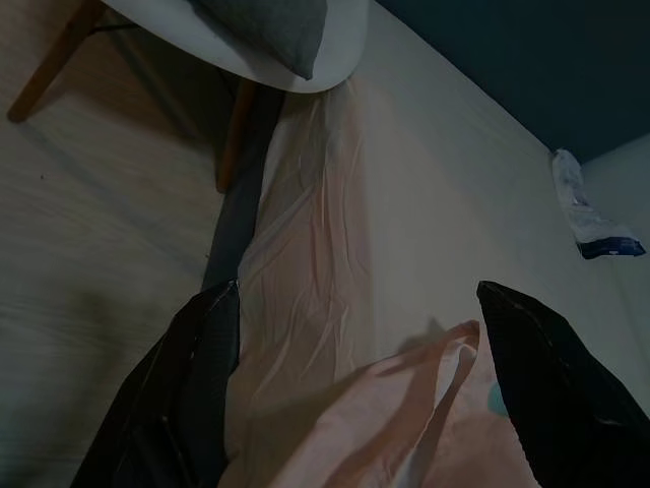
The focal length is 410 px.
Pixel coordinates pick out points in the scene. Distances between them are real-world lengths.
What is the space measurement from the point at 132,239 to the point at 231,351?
0.743 metres

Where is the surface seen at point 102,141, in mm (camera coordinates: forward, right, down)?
(810, -432, -196)

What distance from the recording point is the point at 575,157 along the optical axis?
1131 millimetres

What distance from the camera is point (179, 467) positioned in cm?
7.3

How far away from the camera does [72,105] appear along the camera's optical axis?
0.798 m

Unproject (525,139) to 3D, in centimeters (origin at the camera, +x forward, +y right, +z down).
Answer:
(101.2, 49.7, -25.0)

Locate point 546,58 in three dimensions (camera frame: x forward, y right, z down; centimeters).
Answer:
(88.0, 47.9, -39.2)

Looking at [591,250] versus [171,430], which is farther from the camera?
[591,250]

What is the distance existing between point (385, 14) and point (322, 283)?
1.965ft

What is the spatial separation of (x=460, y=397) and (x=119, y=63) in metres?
0.900

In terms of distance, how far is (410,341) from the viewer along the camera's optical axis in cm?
42.4

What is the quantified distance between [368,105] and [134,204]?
491 mm

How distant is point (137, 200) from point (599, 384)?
843 millimetres

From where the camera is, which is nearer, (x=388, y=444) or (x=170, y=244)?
(x=388, y=444)

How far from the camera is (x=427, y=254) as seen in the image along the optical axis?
516 millimetres

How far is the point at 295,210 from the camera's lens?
56.4cm

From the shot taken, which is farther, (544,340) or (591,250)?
(591,250)

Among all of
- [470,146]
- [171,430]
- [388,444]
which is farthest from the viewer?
[470,146]

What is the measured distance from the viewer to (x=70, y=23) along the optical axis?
1.859 ft

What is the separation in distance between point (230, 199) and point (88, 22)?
0.384 metres

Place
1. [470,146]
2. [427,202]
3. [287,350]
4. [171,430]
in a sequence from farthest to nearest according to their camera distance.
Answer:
[470,146] → [427,202] → [287,350] → [171,430]

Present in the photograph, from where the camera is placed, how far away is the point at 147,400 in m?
0.070

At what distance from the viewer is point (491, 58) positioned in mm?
888
